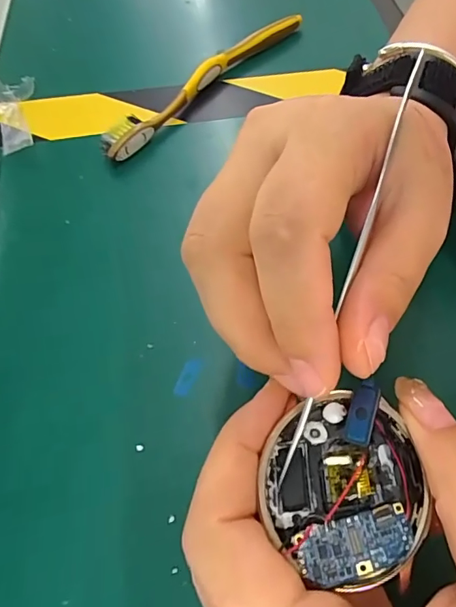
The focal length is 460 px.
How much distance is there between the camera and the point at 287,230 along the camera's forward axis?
0.104 metres

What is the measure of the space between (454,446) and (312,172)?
0.077 m

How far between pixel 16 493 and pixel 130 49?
0.538 m

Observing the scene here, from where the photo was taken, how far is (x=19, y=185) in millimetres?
269

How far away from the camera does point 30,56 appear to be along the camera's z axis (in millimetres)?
554

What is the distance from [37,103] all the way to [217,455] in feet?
0.859

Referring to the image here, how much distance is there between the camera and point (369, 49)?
60.8 centimetres

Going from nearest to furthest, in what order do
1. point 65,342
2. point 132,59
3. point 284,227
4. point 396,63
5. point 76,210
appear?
point 284,227
point 396,63
point 65,342
point 76,210
point 132,59

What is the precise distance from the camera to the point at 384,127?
0.393 ft

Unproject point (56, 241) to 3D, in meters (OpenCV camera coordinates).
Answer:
(-0.082, -0.036, 0.253)

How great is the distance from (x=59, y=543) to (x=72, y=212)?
0.492 ft

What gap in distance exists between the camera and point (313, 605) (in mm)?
109

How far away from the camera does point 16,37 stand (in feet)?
1.715

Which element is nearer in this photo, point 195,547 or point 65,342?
point 195,547

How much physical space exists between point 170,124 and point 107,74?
15.05 inches

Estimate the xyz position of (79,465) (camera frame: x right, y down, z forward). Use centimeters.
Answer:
(-5.1, 5.6, 20.1)

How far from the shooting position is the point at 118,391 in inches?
8.34

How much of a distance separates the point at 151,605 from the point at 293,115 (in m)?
0.165

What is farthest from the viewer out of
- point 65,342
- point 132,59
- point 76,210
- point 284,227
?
point 132,59

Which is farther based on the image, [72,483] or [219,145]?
[219,145]

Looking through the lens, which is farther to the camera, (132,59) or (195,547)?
(132,59)

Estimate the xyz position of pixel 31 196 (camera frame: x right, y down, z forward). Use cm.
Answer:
(-10.0, -6.1, 26.7)

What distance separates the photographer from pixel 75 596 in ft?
0.606
